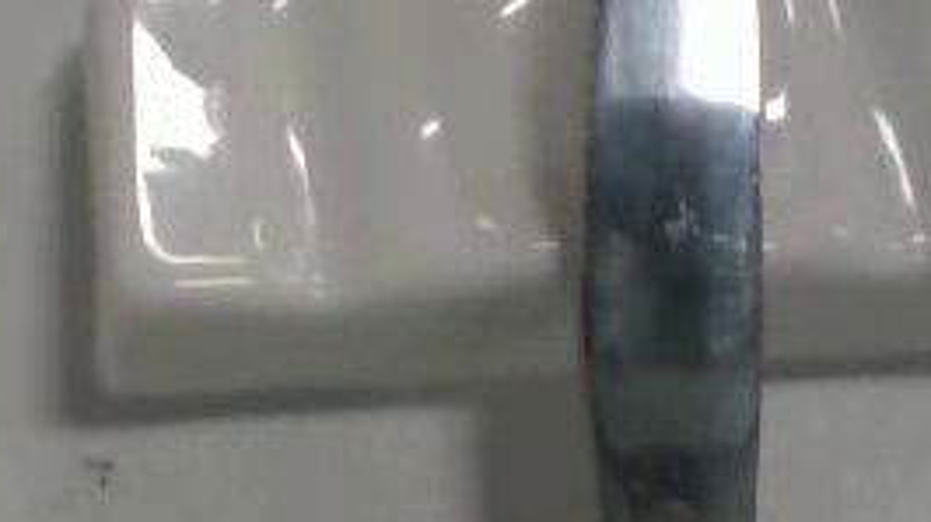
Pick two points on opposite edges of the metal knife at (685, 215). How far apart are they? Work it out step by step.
True size ≈ 1.6 cm
Opposite edges: (582, 215), (761, 215)
Size in pixels = 761 - 582 = 179 px
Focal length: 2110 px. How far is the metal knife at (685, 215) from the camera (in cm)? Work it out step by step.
Depth = focal length × true size / size in pixels = 2110 × 1.6 / 179 = 18.9 cm
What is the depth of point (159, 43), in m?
0.213
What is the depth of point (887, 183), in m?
0.212
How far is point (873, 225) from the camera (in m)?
0.211
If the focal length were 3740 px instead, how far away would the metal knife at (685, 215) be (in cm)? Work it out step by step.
Depth = focal length × true size / size in pixels = 3740 × 1.6 / 179 = 33.4 cm
